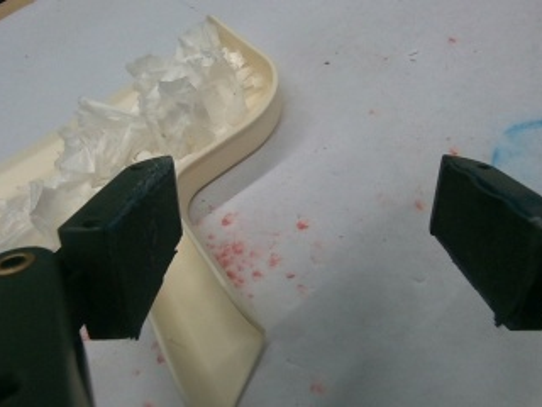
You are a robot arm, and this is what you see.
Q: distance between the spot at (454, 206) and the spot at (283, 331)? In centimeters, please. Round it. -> I'd say 7 centimeters.
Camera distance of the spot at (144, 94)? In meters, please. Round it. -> 0.16 meters from the camera.
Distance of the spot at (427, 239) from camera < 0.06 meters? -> no
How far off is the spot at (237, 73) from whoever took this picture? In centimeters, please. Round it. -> Its depth is about 19 centimeters.
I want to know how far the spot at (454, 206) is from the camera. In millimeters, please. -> Approximately 93 millimeters.
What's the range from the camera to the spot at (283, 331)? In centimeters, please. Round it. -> It's about 13 centimeters away.
